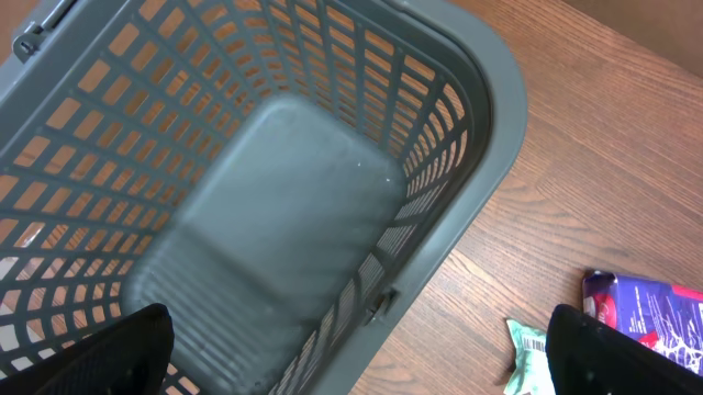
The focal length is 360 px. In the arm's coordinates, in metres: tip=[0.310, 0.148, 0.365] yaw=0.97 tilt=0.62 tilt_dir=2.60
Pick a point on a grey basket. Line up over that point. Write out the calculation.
Grey basket: pixel (323, 111)
Where the gripper would land: (364, 271)
Offset right in the image ≈ -0.055 m
Offset up in the image ≈ 0.207 m
Image right, in the arm's axes = (cos(yaw), sin(yaw)) = (cos(0.97), sin(0.97)) = (0.565, 0.825)
Image up, in the arm's axes = (-sin(yaw), cos(yaw)) = (-0.825, 0.565)
Move = offset right * image right + offset up * image up = -0.055 * (0.565, 0.825) + 0.207 * (-0.825, 0.565) = (-0.202, 0.072) m
Target = tip + move = (0.310, 0.148) + (-0.202, 0.072) = (0.108, 0.220) m
Length of the move = sqrt((-0.202)^2 + 0.072^2) = 0.214 m
Lined up already (within 0.02 m)? 0.214 >= 0.02, so no
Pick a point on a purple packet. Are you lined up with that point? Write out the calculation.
Purple packet: pixel (650, 308)
Where the gripper would land: (364, 271)
Offset right in the image ≈ 0.309 m
Offset up in the image ≈ -0.035 m
Image right, in the arm's axes = (cos(yaw), sin(yaw)) = (cos(0.97), sin(0.97)) = (0.565, 0.825)
Image up, in the arm's axes = (-sin(yaw), cos(yaw)) = (-0.825, 0.565)
Move = offset right * image right + offset up * image up = 0.309 * (0.565, 0.825) + (-0.035) * (-0.825, 0.565) = (0.203, 0.235) m
Target = tip + move = (0.310, 0.148) + (0.203, 0.235) = (0.513, 0.383) m
Length of the move = sqrt(0.203^2 + 0.235^2) = 0.311 m
Lined up (within 0.02 m)? 0.311 >= 0.02, so no
